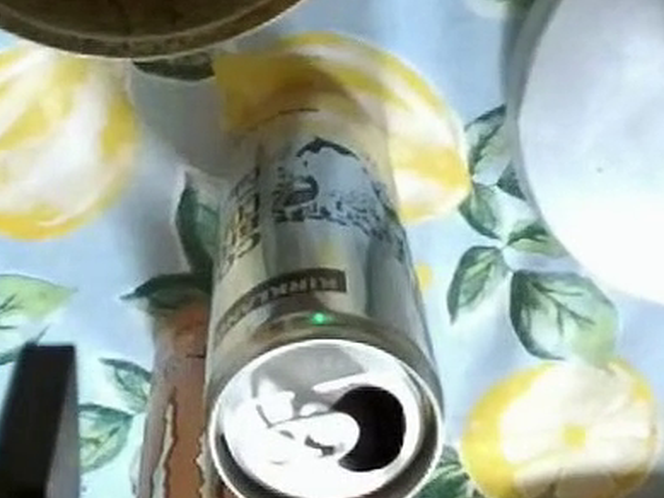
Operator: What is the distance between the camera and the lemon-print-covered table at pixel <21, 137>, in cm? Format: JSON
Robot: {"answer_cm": 41.7}
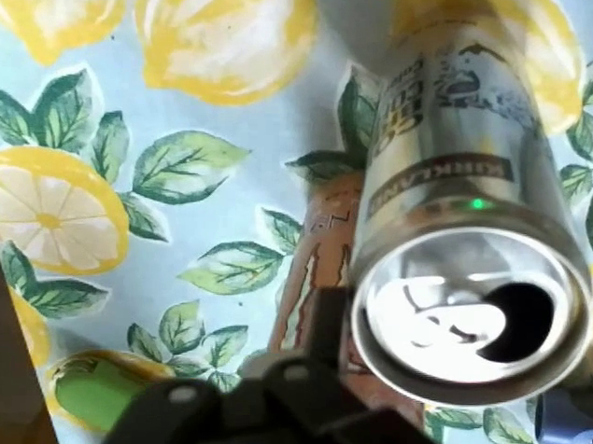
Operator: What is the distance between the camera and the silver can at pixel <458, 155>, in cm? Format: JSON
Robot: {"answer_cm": 15.7}
